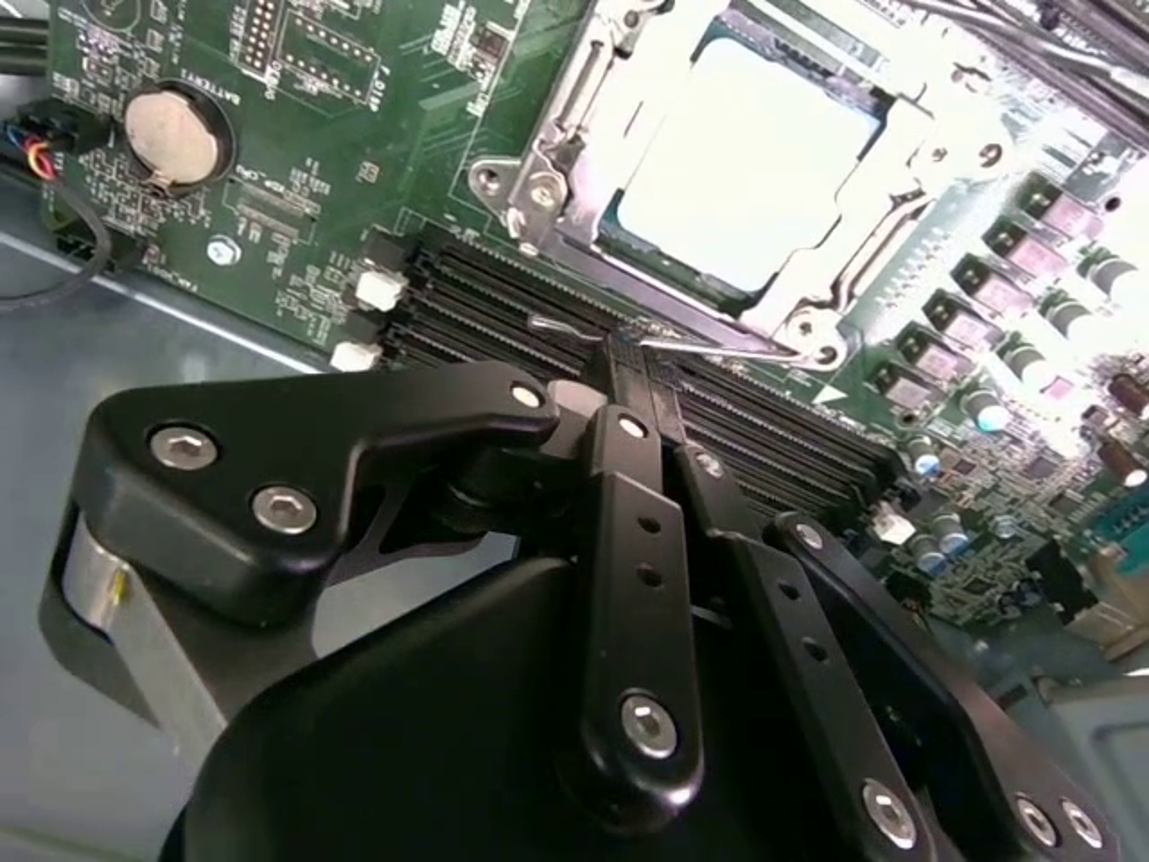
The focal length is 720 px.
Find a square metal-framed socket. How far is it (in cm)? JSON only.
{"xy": [541, 171], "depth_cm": 15.5}
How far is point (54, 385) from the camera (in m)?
0.151
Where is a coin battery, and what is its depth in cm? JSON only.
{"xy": [171, 135], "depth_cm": 15.4}
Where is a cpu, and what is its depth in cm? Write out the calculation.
Pixel: (754, 151)
Edge pixels: (693, 266), (799, 78)
Size in pixels = sqrt((799 - 693)**2 + (266 - 78)**2) = 216 px
Actual size ~ 4.3 cm
Distance = focal length * actual size / size in pixels = 720 * 4.3 / 216 = 14.3 cm
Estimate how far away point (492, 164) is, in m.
0.159
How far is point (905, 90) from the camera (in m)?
0.144
